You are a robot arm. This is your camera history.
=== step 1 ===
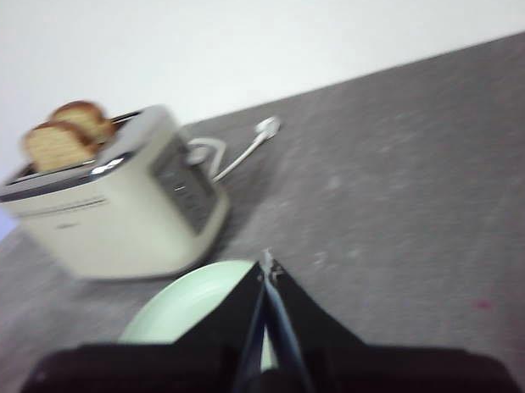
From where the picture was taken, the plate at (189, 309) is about 428 millimeters away.
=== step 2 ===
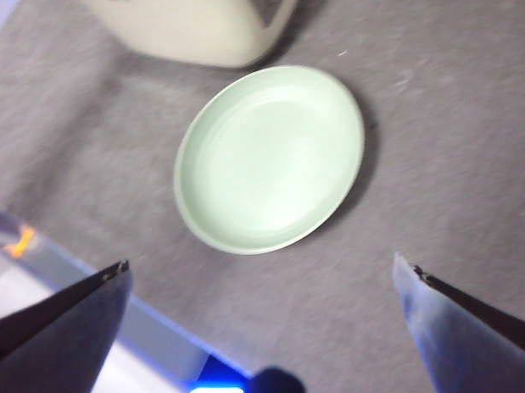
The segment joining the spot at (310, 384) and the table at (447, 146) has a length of 230 millimeters.
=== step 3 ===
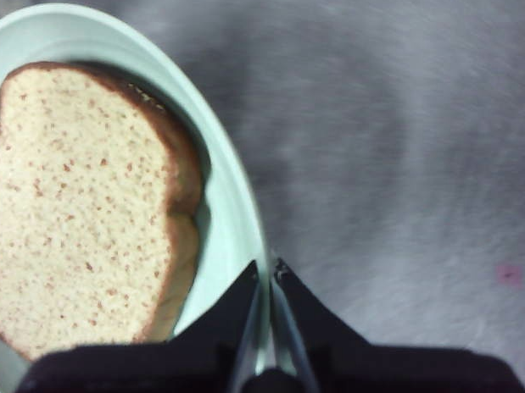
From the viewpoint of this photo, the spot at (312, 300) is 101 millimeters away.
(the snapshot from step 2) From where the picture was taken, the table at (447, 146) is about 328 millimeters away.
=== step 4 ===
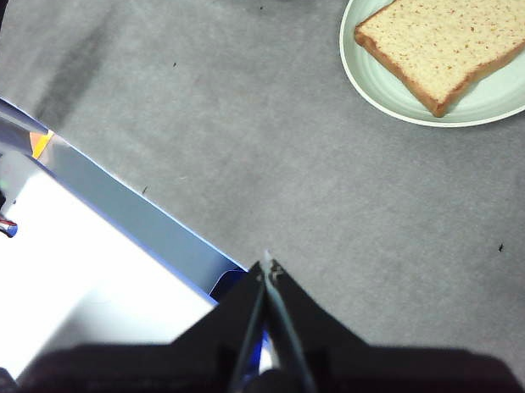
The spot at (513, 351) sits 272 millimeters from the camera.
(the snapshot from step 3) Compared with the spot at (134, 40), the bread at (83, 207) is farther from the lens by 32 millimeters.
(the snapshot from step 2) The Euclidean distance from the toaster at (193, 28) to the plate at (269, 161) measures 155 millimeters.
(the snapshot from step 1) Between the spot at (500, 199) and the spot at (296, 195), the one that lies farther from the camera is the spot at (296, 195).
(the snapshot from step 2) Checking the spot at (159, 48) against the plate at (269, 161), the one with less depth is the plate at (269, 161).
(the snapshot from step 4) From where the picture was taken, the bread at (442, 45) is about 333 millimeters away.
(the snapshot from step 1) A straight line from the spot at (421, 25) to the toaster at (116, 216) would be 604 millimeters long.
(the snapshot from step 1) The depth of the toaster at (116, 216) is 419 millimeters.
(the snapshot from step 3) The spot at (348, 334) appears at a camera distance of 84 millimeters.
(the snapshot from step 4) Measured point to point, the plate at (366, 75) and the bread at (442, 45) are 68 millimeters apart.
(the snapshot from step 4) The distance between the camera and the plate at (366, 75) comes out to 364 millimeters.
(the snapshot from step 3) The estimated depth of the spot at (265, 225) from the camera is 225 millimeters.
